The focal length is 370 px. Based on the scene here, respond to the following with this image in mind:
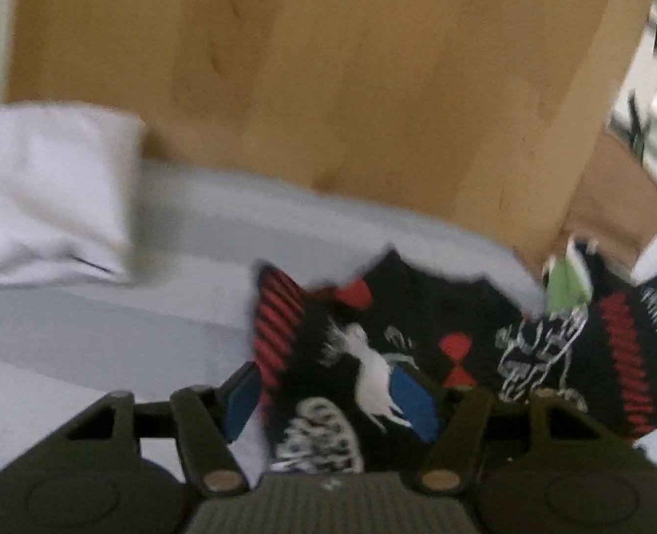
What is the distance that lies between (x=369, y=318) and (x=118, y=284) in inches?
6.88

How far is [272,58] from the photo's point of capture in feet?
1.046

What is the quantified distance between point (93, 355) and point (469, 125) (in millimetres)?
421

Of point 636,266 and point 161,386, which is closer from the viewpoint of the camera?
point 161,386

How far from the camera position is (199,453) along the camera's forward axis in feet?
0.209

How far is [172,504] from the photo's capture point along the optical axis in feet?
0.160

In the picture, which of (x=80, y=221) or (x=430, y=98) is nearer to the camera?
(x=80, y=221)

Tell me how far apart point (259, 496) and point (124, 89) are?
15.70 inches

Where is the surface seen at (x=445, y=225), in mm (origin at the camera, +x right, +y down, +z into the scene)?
(151, -55, 457)

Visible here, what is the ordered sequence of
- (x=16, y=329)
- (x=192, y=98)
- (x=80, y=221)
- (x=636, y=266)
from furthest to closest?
(x=636, y=266) → (x=192, y=98) → (x=80, y=221) → (x=16, y=329)

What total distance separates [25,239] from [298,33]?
295 millimetres

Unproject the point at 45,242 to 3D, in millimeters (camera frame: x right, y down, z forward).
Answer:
(-181, -18, 183)

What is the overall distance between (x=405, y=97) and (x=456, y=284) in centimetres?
20.4

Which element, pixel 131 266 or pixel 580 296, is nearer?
pixel 131 266

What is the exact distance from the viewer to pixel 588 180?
0.437 metres

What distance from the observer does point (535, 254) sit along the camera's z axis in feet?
1.667

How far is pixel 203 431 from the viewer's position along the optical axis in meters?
0.071

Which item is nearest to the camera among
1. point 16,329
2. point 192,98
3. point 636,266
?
point 16,329

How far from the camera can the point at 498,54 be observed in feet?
1.069

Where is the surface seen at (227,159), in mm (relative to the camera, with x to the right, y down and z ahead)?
(-111, -119, 384)

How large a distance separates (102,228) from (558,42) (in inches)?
19.60

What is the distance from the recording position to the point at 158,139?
1.161ft

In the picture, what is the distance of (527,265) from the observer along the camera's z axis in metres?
0.462
